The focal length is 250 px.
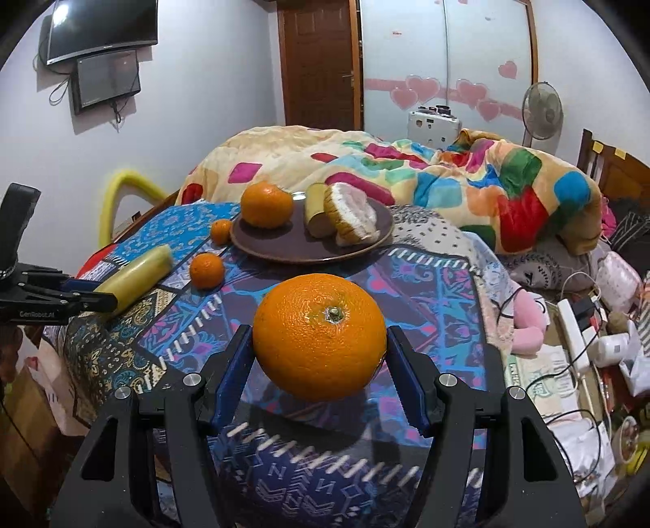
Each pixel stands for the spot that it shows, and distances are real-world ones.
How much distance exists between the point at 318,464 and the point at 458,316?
154 millimetres

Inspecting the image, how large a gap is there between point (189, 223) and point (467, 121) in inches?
81.86

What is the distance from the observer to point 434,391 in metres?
0.068

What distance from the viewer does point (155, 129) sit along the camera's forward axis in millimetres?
1095

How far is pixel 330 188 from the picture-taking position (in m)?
0.265

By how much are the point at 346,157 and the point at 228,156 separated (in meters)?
0.396

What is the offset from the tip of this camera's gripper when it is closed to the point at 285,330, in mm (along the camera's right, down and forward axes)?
(-14, -12, -33)

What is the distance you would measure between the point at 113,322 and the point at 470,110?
226.1 cm

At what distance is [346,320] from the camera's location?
0.325 ft

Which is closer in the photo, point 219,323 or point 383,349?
point 383,349

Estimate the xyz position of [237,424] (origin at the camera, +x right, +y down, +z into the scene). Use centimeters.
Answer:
(-4.8, 9.2, 12.4)

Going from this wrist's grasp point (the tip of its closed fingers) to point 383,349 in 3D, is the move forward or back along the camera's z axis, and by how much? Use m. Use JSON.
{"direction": "back", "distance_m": 0.025}

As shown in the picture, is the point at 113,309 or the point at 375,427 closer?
the point at 375,427

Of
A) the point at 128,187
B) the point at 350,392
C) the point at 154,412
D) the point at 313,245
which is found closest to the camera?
the point at 154,412

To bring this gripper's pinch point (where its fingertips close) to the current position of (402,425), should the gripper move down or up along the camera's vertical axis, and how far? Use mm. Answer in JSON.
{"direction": "down", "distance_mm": 55}

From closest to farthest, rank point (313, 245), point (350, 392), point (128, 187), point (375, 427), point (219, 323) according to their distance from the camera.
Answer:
1. point (350, 392)
2. point (375, 427)
3. point (219, 323)
4. point (313, 245)
5. point (128, 187)

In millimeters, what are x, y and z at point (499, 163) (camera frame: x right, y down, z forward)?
(524, -306, 538)

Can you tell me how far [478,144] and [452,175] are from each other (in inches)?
13.33

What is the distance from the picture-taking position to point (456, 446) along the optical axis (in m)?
0.044

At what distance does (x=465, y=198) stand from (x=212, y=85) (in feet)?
6.337

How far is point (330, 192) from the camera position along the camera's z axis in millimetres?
258

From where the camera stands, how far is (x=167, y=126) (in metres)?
1.172

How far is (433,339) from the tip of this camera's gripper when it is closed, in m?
0.096

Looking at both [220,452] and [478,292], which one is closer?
[220,452]

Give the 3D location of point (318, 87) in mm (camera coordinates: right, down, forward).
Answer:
(5, -1927, 2157)

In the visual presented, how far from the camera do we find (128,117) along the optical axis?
0.881m

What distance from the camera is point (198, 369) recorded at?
154 mm
